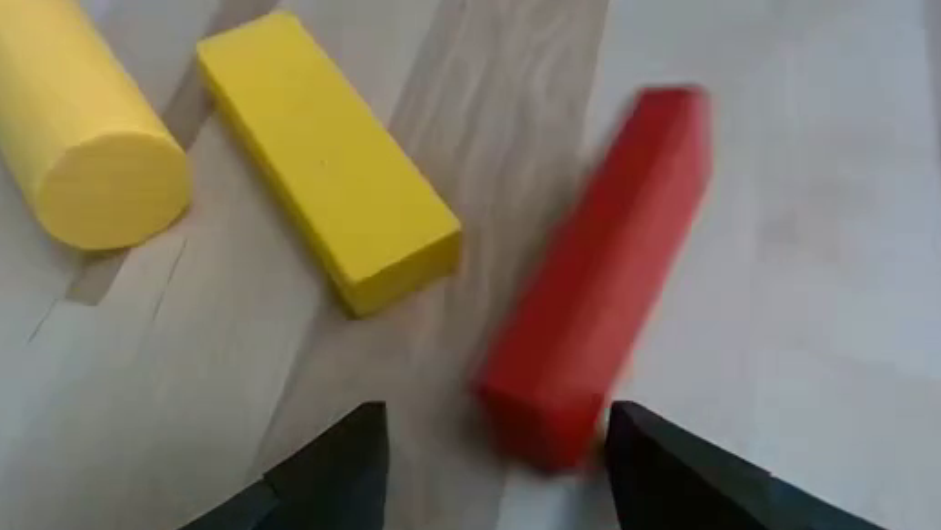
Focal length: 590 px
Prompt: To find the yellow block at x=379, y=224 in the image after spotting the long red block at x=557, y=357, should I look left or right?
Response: Left.

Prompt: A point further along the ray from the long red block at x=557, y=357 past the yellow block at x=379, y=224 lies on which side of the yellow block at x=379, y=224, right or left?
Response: Left.

